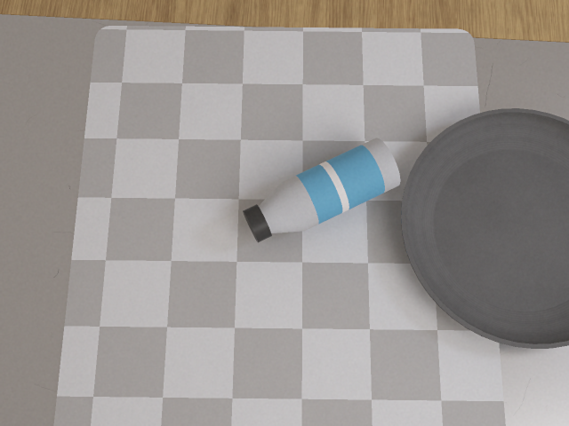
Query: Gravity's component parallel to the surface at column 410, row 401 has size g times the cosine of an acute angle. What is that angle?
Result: 90 degrees
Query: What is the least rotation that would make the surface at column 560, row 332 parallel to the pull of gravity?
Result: 57 degrees
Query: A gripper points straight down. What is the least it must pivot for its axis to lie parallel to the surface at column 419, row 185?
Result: 59 degrees
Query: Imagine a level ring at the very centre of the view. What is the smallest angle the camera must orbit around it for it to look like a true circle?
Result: 16 degrees
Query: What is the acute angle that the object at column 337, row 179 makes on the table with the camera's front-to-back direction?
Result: 64 degrees
